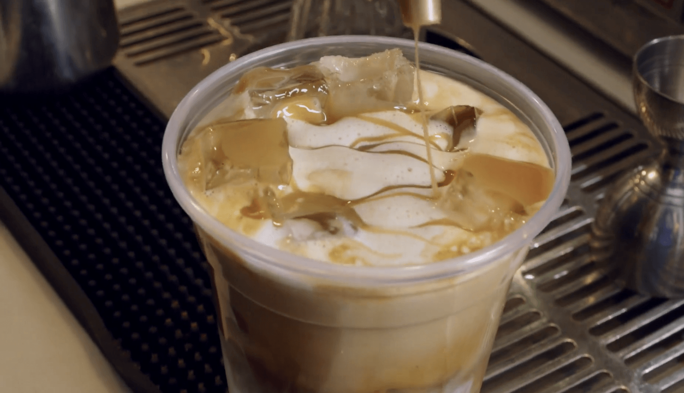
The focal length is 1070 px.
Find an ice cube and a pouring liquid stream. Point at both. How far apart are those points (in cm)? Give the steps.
Ice cube: at (366, 83), depth ≈ 28.3 cm
Pouring liquid stream: at (423, 112), depth ≈ 26.1 cm
Gap across the image ≈ 1.6 cm
Depth gap = 28.3 - 26.1 = 2.2 cm
Straight-line distance = sqrt(gap across the image^2 + depth gap^2) = sqrt(1.6^2 + 2.2^2) = 2.7 cm
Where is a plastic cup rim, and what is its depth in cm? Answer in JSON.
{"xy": [364, 271], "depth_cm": 22.8}
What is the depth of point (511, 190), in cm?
25.7
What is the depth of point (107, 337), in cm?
31.9
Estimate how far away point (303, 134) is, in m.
0.275
